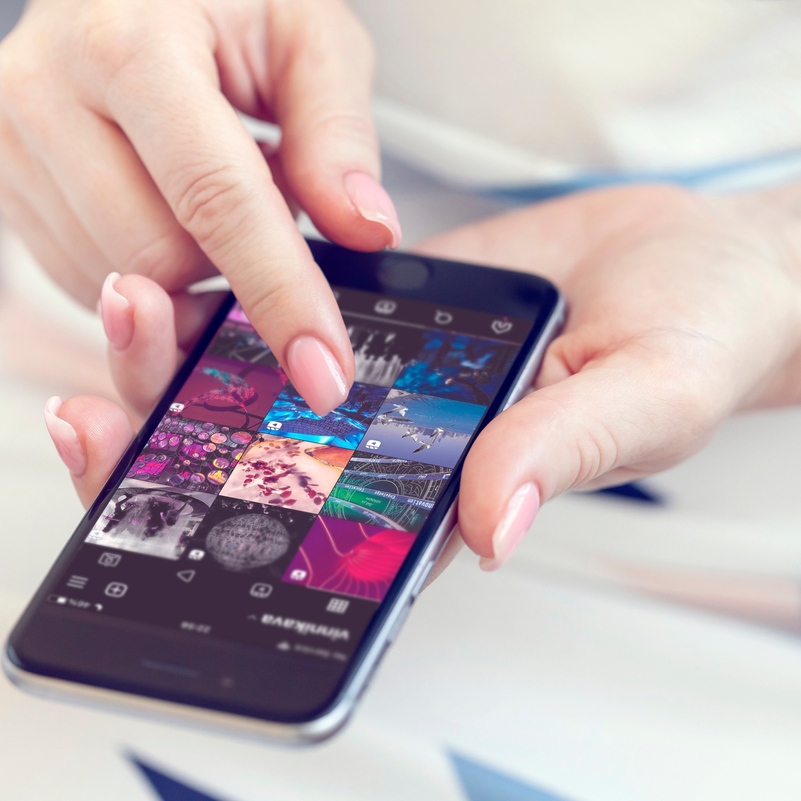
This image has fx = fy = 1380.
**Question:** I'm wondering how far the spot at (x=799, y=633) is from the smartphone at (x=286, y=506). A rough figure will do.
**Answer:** ~140 mm

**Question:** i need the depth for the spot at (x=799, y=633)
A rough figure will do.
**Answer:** ~352 mm

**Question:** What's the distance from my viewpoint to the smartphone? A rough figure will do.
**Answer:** ~308 mm

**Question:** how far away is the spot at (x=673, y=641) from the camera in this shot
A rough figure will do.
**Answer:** ~344 mm

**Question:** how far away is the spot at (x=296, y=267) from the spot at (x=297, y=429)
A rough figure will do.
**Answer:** ~39 mm

